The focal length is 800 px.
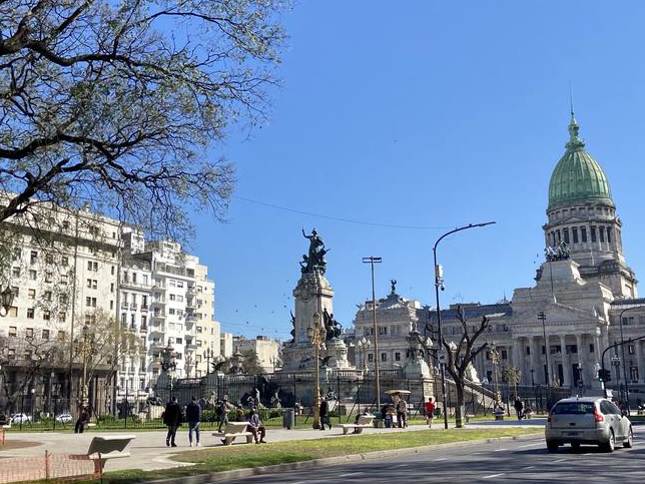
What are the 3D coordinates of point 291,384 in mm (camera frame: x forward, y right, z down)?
(62385, -2426, 11021)

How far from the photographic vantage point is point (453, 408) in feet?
214

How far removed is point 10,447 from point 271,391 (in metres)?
33.8

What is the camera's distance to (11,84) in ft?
59.8

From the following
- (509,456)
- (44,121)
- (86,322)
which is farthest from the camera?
(86,322)

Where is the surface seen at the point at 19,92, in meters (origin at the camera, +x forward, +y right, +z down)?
(17.81, -6.87, -3.38)

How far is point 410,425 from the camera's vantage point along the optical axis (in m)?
47.0

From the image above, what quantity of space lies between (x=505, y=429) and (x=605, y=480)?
26640mm

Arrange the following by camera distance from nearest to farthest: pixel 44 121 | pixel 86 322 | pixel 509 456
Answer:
pixel 44 121
pixel 509 456
pixel 86 322

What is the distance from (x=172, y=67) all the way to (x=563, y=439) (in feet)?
53.2

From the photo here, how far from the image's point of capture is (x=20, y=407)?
69.2 metres

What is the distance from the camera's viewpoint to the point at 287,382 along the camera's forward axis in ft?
206

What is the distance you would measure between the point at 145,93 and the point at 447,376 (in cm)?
6166

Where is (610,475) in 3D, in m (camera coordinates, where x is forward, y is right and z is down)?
(17.36, 6.10, 4.95)

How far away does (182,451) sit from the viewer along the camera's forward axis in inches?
1029

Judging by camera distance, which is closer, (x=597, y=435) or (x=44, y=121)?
(x=44, y=121)

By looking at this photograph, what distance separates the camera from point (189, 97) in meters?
18.3

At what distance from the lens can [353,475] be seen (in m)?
18.8

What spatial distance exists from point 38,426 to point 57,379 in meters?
23.6

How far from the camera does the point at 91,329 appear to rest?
2410 inches

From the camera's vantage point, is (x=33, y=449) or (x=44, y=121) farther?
(x=33, y=449)

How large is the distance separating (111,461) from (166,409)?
21.3 feet
